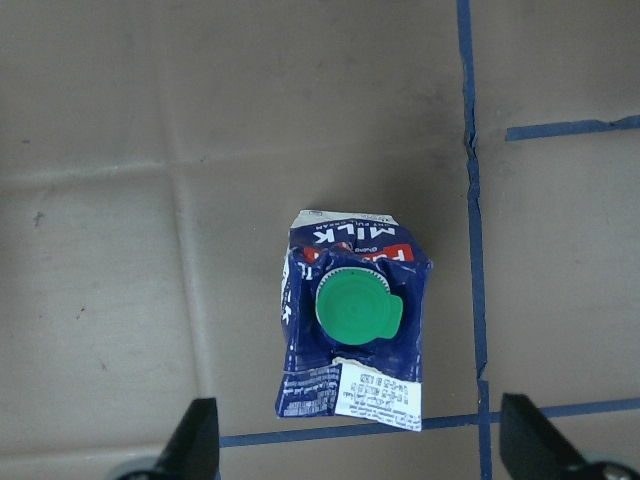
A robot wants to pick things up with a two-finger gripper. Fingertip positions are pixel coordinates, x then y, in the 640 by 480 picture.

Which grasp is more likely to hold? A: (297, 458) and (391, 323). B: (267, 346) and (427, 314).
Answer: B

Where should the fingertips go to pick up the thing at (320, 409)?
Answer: [[262, 308], [432, 314]]

